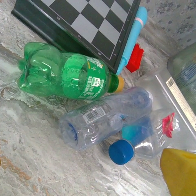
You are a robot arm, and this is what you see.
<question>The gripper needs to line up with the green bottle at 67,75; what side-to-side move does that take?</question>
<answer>14 millimeters to the left</answer>
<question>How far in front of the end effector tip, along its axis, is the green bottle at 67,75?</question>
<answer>108 millimeters</answer>
